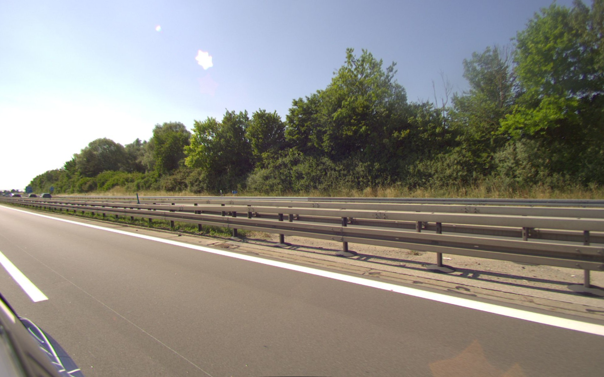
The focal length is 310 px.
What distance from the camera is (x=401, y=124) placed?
26.5 meters

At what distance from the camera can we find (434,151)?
79.2ft

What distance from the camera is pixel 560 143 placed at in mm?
19615

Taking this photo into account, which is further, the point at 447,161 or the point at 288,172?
the point at 288,172

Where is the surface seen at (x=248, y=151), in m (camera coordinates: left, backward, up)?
(6.53, -41.81, 4.70)

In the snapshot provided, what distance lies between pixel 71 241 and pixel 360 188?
21042 millimetres

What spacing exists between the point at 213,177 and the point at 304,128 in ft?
55.0

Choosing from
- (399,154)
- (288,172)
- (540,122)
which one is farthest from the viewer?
(288,172)

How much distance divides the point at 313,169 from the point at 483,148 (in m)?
14.2

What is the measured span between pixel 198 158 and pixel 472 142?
114ft

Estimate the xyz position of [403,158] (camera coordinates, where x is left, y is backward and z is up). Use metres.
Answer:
(-8.91, -26.30, 2.36)

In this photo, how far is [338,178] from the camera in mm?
28909

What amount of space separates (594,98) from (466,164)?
9537 mm

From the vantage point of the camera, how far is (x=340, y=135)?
28.4 meters

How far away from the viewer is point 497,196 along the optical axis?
19.1 metres

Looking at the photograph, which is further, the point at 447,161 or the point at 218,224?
the point at 447,161

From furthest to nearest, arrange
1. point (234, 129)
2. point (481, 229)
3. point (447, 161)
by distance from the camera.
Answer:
point (234, 129) → point (447, 161) → point (481, 229)

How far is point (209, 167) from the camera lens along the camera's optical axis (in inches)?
1678

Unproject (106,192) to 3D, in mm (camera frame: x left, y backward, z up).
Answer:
(45948, -75515, -1163)

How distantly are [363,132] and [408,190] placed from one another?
5987 mm

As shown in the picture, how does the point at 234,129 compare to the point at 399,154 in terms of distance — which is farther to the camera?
the point at 234,129

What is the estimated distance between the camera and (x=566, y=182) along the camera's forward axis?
711 inches

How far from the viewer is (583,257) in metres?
4.16
